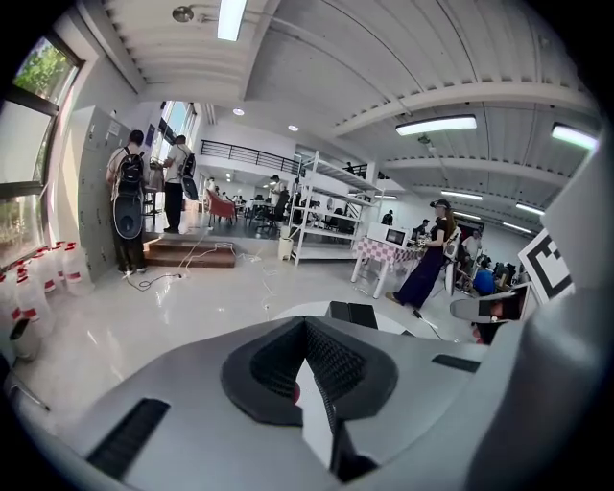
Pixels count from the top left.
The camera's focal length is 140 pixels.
The distance from the camera to the telephone located at column 354, row 314 comes out to 0.33 m.
The distance between the lens and the surface at column 338, row 276 is 2.45 m.
In this image, the depth of the surface at column 372, row 143 is roughly 2.77 m.
Of the surface at column 279, row 245 and the surface at column 387, row 258, nearest the camera position is the surface at column 387, row 258.
